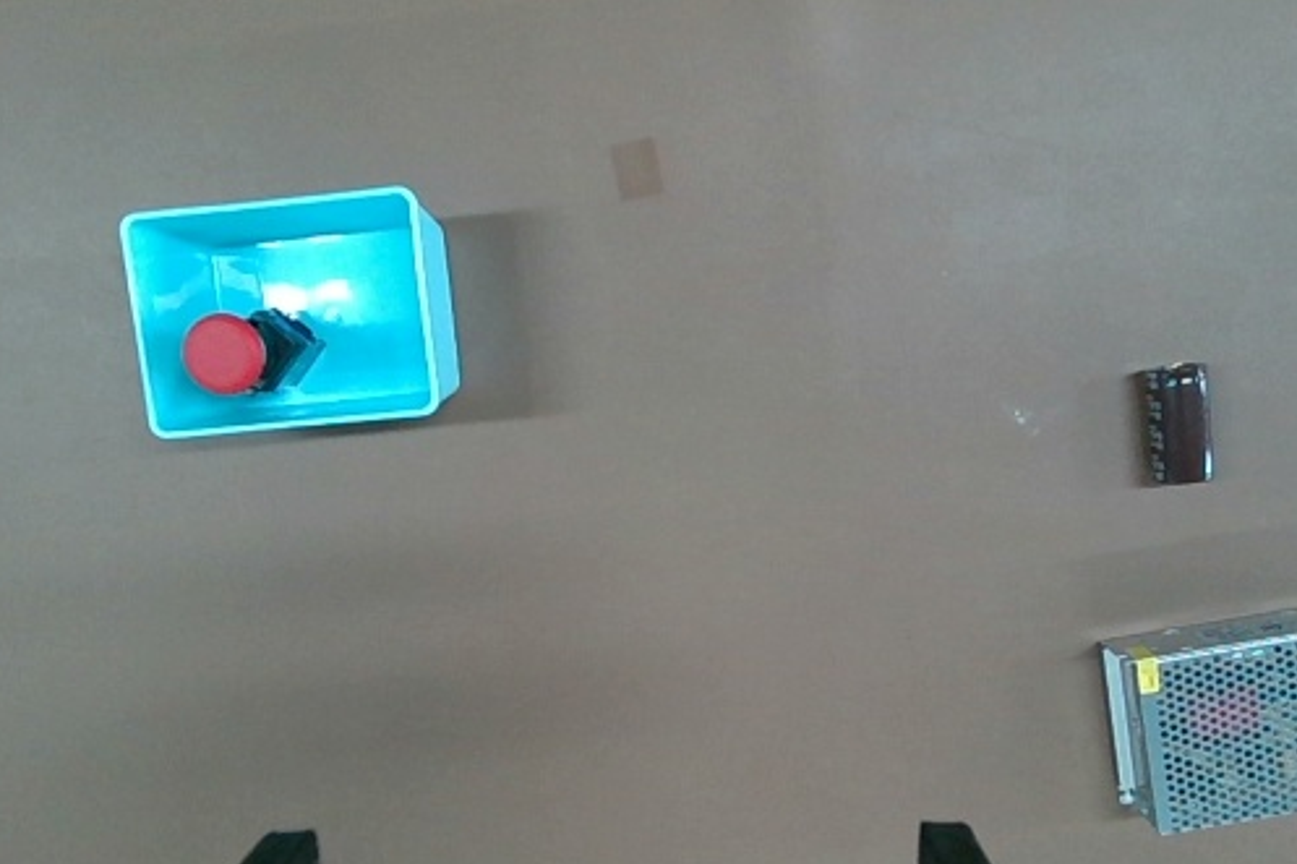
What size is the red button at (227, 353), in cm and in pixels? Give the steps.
Actual size ≈ 3.8 cm
Opposite edges: (183, 353), (264, 353)
Size in the image = 264 - 183 = 81 px
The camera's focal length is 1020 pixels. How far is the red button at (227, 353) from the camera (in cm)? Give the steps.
Distance = focal length · actual size / size in the image = 1020 · 3.8 / 81 = 47.9 cm
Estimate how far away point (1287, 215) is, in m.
0.531
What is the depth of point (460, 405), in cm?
55.5
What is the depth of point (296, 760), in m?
0.581
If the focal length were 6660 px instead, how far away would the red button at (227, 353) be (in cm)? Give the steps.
Distance = focal length · actual size / size in the image = 6660 · 3.8 / 81 = 312.4 cm
